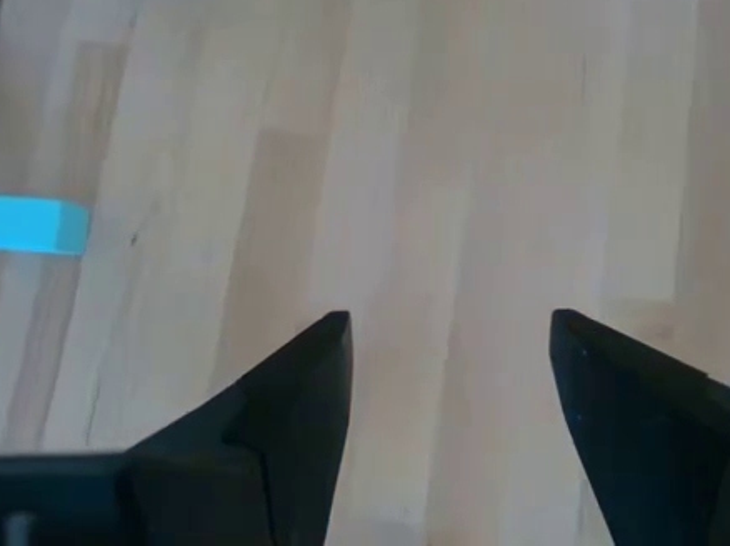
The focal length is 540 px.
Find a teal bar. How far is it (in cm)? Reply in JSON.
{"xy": [19, 225], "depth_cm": 31.5}
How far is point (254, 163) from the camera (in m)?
0.35
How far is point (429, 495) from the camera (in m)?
0.33
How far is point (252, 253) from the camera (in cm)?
34.4
